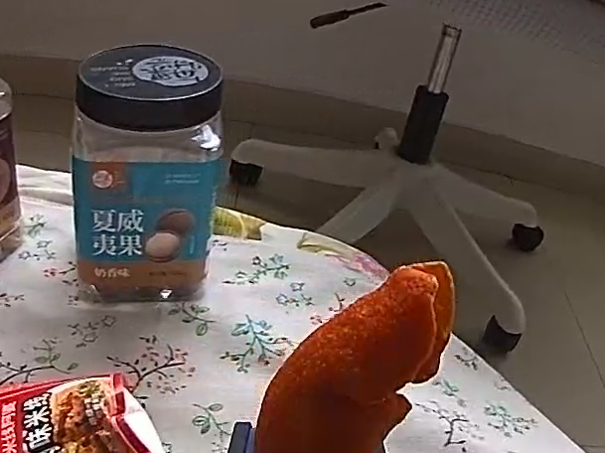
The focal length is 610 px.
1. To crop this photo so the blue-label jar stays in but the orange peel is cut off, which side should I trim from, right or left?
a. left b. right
b
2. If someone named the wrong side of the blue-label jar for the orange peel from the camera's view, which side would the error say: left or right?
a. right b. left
b
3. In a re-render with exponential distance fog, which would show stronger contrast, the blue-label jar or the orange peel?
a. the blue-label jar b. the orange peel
b
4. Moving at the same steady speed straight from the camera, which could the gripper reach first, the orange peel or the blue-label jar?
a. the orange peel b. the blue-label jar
a
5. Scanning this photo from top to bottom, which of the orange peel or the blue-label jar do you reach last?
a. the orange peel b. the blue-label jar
a
